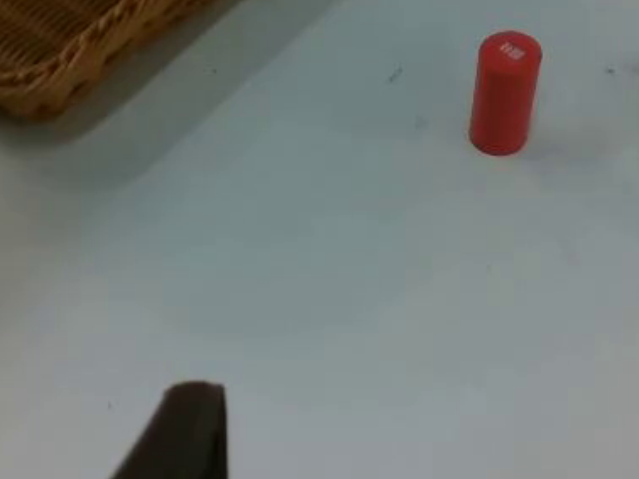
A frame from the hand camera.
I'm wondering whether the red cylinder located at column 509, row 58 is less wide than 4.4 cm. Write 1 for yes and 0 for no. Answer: 1
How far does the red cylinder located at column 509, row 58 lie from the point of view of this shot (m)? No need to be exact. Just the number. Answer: 0.48
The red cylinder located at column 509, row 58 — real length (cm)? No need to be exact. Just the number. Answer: 7
